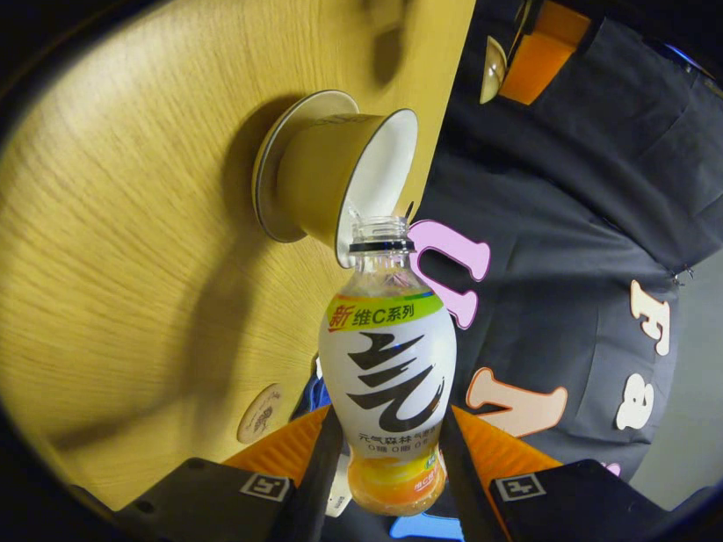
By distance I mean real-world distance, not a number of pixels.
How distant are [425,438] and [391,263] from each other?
87 mm

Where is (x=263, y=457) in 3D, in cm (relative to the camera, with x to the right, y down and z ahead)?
(-4.1, 7.9, 8.1)

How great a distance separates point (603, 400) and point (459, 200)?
106.5 centimetres

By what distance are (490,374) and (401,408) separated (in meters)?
0.818

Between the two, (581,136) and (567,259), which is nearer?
(581,136)

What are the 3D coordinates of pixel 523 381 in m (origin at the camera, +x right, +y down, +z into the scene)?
(0.511, 0.402, 0.729)

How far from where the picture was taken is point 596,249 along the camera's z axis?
0.942m

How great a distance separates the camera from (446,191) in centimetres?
102.0

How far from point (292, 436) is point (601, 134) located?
1237mm

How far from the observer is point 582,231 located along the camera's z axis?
3.135ft

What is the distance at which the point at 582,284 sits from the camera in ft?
2.857

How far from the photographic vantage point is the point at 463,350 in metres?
0.804

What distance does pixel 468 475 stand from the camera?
0.066 meters

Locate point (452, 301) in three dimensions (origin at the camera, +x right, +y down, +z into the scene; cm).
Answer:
(29.7, 11.3, 87.8)

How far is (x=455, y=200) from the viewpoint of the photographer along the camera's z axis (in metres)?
1.016

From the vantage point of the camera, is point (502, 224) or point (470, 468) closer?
point (470, 468)

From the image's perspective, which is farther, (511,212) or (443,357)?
(511,212)

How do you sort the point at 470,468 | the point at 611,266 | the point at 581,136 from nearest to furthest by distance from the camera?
the point at 470,468, the point at 581,136, the point at 611,266

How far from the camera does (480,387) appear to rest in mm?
733

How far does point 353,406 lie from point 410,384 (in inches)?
1.00

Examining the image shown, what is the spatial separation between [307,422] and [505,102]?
111.6cm

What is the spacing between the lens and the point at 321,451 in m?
0.087

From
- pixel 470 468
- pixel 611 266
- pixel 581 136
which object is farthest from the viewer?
pixel 611 266
